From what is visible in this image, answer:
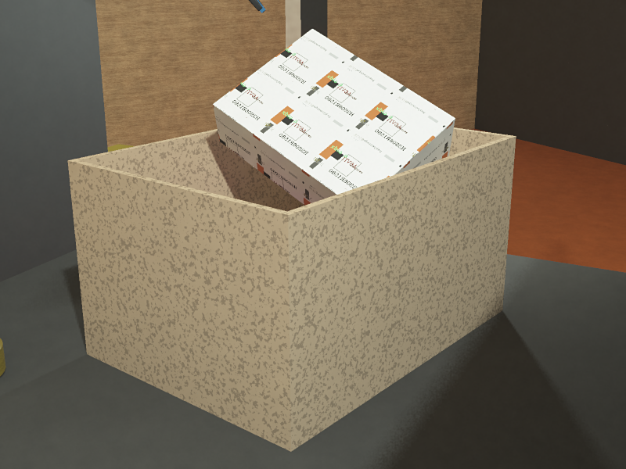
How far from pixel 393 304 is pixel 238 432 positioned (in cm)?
19.5

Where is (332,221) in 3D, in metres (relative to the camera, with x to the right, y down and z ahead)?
(0.017, -0.011, 0.710)

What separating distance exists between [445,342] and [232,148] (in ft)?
1.064

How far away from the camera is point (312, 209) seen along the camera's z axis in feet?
2.247

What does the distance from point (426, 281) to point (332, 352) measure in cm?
15.8

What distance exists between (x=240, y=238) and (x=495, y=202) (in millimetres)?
367

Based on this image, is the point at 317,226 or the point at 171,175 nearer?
the point at 317,226

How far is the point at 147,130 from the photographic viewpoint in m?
4.230

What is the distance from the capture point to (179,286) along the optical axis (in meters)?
0.776

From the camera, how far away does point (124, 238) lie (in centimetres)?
81.3

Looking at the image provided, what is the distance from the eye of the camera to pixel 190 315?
0.776 meters

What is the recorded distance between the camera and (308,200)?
87.8 centimetres

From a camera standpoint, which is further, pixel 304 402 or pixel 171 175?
pixel 171 175

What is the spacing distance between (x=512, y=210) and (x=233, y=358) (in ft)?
10.068

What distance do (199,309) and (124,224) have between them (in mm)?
120

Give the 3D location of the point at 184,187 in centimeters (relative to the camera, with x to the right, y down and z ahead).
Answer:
(-11.6, -4.2, 74.1)

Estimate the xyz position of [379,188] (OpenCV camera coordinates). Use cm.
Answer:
(6.1, -4.2, 75.6)

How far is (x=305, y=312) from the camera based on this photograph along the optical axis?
70.6cm

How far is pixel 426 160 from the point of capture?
0.881 metres

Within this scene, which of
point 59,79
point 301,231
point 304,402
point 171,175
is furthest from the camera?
point 59,79

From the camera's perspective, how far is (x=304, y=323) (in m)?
0.709

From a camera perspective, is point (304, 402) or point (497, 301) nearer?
point (304, 402)

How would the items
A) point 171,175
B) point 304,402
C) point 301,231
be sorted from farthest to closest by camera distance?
point 171,175 → point 304,402 → point 301,231
